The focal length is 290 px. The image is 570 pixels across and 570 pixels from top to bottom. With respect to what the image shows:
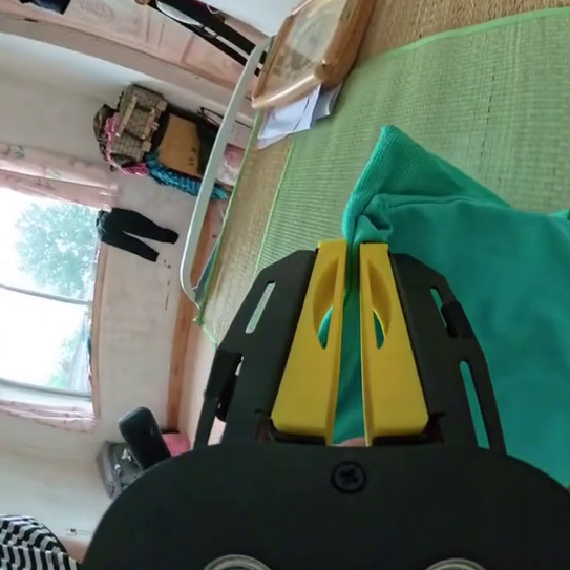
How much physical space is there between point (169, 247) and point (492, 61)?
330.0 centimetres

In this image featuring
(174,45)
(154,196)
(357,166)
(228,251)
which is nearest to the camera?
(357,166)

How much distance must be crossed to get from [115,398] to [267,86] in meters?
3.993

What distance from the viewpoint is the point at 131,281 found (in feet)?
10.214

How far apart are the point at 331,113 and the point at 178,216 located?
2866mm

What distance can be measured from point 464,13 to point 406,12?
0.513 ft

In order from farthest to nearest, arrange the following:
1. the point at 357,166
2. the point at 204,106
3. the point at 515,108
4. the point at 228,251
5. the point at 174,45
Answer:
the point at 204,106, the point at 174,45, the point at 228,251, the point at 357,166, the point at 515,108

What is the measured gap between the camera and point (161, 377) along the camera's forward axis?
3.590m

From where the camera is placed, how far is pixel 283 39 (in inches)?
28.57

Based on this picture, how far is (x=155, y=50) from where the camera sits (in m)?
1.454

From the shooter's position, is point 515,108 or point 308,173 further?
point 308,173

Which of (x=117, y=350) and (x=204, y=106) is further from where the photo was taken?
(x=117, y=350)

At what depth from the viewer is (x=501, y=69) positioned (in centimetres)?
24.4

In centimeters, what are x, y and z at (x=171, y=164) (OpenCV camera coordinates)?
(-99.7, -98.1, 231.3)

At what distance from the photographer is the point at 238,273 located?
834mm

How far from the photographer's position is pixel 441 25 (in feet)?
1.057

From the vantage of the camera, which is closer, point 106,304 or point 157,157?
point 157,157

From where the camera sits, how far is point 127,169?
6.879 ft

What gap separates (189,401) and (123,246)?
1918 millimetres

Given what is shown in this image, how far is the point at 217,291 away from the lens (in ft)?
3.097

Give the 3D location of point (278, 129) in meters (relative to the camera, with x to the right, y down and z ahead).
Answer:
(-0.030, -0.417, 0.735)

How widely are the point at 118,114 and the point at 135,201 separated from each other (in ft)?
3.443

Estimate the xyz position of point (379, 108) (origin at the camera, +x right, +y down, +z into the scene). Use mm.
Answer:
(156, -309, 438)
